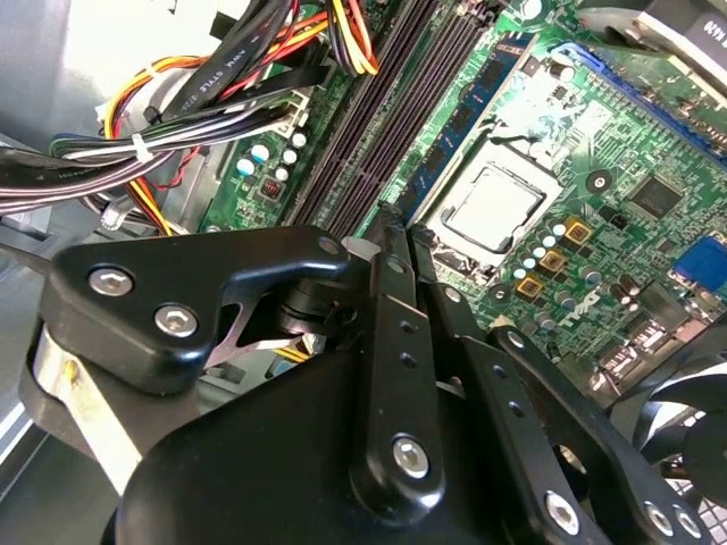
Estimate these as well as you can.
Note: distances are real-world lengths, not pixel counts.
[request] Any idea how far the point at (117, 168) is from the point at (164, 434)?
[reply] 11.1 cm
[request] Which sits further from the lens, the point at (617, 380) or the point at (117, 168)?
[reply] The point at (617, 380)
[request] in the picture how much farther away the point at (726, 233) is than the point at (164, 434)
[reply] 15.7 cm
